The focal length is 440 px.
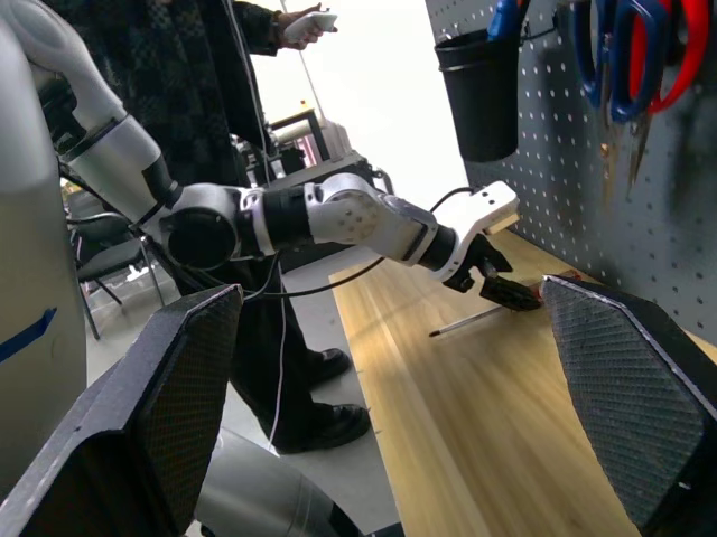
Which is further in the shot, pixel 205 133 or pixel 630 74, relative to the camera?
pixel 205 133

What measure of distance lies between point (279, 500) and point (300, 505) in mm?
27

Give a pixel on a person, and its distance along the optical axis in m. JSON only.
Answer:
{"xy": [169, 66], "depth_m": 0.795}

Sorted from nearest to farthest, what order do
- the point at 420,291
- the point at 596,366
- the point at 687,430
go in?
1. the point at 687,430
2. the point at 596,366
3. the point at 420,291

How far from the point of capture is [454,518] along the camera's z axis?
0.996ft

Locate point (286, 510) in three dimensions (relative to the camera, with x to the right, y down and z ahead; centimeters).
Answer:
(-6.5, 24.4, 43.8)

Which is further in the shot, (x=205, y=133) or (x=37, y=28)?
(x=205, y=133)

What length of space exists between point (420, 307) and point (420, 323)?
0.04 metres

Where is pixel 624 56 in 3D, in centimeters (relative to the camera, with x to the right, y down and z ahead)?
(17.9, -13.9, 28.6)

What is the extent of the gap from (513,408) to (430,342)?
13.5 centimetres

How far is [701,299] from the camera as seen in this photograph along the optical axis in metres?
0.35

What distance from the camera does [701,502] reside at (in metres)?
0.06

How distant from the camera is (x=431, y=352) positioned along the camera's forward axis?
0.47 metres

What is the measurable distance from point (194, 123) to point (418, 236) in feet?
1.90

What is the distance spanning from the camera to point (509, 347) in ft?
1.45

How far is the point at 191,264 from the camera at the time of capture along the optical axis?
39.0cm

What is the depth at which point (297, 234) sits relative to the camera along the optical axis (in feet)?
1.35

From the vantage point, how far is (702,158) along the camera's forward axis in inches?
11.86
